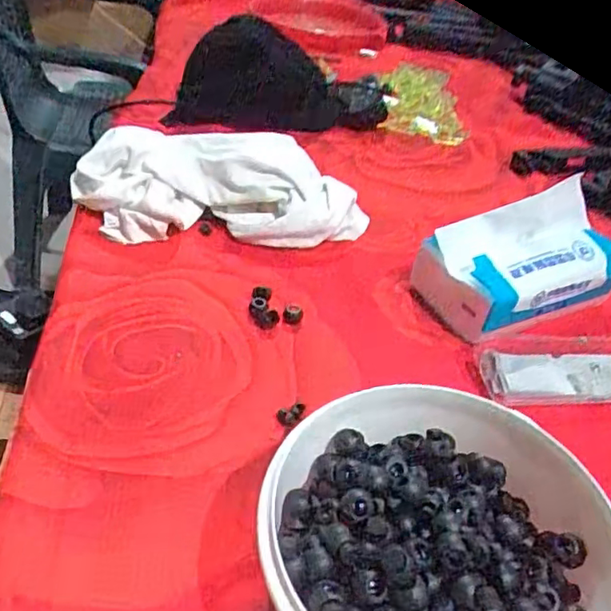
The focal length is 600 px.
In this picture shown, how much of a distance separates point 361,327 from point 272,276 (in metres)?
0.088

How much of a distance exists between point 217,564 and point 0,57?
93.3 cm

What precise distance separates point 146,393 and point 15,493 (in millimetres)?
96

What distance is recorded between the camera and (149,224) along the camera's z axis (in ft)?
1.721

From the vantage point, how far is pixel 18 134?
42.15 inches

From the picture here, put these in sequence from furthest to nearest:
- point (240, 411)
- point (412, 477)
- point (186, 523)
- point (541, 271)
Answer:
point (541, 271) → point (240, 411) → point (186, 523) → point (412, 477)

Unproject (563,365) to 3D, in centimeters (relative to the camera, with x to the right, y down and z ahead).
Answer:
(19.4, 4.5, 45.2)

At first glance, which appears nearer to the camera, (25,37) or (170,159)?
(170,159)

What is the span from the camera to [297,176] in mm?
531

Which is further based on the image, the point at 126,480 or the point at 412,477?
the point at 126,480

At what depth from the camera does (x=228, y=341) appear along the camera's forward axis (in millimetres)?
445

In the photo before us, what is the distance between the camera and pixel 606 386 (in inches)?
16.83

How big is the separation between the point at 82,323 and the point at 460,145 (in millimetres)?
513

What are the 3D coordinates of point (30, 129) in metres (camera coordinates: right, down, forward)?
(-0.477, -0.306, 1.044)

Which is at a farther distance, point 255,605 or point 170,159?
point 170,159

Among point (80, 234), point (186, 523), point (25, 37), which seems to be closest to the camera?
point (186, 523)

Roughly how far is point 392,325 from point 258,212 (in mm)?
160

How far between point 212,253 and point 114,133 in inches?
5.65

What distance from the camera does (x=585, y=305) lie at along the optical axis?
0.503 m

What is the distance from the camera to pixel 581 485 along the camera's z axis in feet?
1.075

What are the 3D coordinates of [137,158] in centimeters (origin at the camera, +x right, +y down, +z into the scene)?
(-15.0, -13.2, 53.9)

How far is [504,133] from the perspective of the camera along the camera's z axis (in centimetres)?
77.5

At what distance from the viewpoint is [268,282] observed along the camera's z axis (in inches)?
19.66
